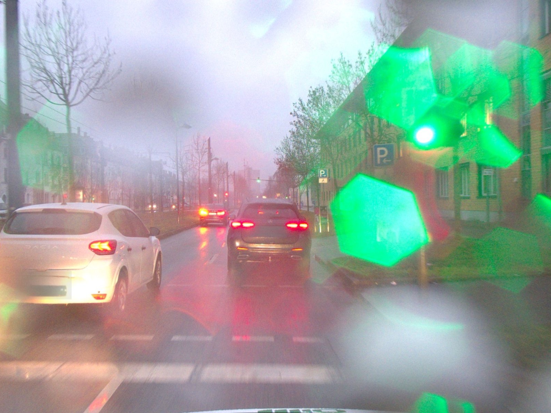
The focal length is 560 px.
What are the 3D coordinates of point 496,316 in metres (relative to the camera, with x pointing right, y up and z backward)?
(2.86, -1.36, -7.21)

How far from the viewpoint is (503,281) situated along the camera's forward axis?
10125 mm

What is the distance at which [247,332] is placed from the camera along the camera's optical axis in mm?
11301

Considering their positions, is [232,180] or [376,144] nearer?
[232,180]

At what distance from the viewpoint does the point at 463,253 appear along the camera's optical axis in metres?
14.9

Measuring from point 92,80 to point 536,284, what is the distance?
13.3 metres

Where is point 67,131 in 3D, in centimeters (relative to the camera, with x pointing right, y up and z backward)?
(-633, 218, -1689)

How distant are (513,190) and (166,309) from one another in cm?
2388

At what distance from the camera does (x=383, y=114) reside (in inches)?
597

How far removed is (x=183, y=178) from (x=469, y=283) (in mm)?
34333

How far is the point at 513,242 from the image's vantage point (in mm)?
16418

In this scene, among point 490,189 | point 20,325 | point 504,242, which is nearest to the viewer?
point 20,325

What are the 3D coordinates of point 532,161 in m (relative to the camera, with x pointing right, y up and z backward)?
(11.87, 2.00, -25.76)

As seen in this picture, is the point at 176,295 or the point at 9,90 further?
the point at 9,90

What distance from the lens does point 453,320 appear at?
23.6 ft

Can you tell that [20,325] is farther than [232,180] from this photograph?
No

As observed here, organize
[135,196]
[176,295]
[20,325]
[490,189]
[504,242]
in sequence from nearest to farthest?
[20,325], [135,196], [176,295], [504,242], [490,189]

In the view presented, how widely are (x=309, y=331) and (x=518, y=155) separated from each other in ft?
66.1

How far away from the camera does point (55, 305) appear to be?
629cm

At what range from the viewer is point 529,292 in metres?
8.89

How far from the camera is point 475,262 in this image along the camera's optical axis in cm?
1252

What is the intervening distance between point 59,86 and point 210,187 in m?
8.28

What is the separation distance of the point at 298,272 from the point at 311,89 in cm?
2069
